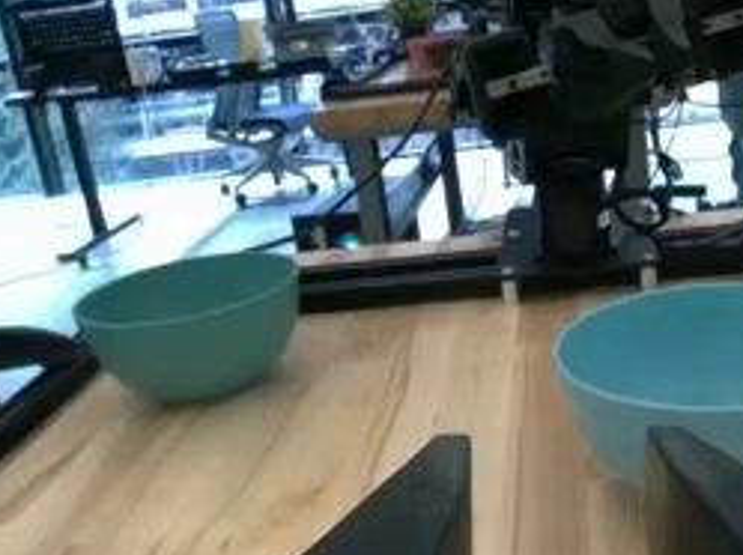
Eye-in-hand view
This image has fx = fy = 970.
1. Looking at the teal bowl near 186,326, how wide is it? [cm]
About 13.2cm
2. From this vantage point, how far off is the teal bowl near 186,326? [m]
About 0.598m
